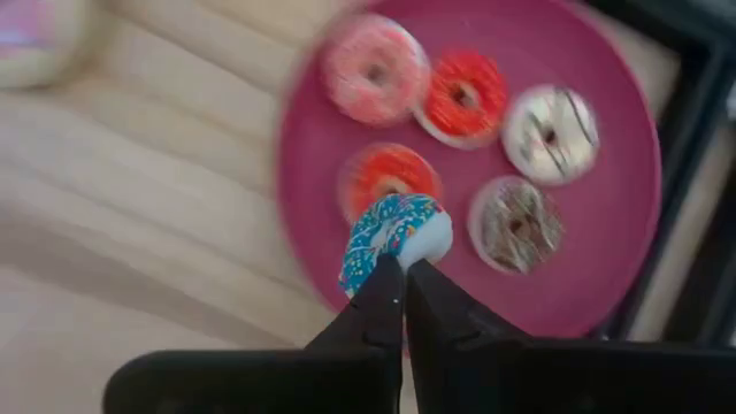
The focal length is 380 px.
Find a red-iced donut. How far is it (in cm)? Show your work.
Pixel: (458, 114)
Opposite edges: (446, 142), (485, 57)
Span in the image = √((485 - 446)² + (142 - 57)²) = 94 px
True span ≈ 4.8 cm
Depth = focal length × true span / span in the image = 380 × 4.8 / 94 = 19.4 cm
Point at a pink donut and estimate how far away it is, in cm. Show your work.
Pixel: (376, 68)
Opposite edges: (334, 37), (414, 105)
Span in the image = √((414 - 334)² + (105 - 37)²) = 105 px
True span ≈ 5.2 cm
Depth = focal length × true span / span in the image = 380 × 5.2 / 105 = 18.8 cm
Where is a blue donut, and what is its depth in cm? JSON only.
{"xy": [403, 229], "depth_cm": 11.3}
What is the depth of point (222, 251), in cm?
20.1
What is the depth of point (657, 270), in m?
0.202
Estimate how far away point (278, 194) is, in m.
0.182
